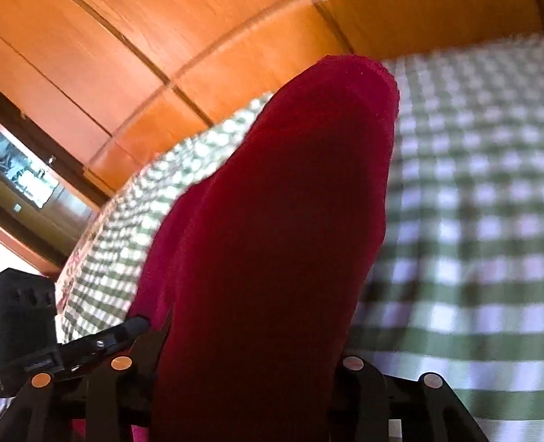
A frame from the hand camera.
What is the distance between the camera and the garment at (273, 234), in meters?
0.088 meters.
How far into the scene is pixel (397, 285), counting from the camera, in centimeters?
15.3 centimeters.
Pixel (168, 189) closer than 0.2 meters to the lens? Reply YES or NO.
NO.
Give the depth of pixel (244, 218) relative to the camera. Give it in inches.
3.6 inches.
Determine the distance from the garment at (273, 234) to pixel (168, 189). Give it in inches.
18.0 inches.
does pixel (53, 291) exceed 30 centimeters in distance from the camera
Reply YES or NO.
NO.
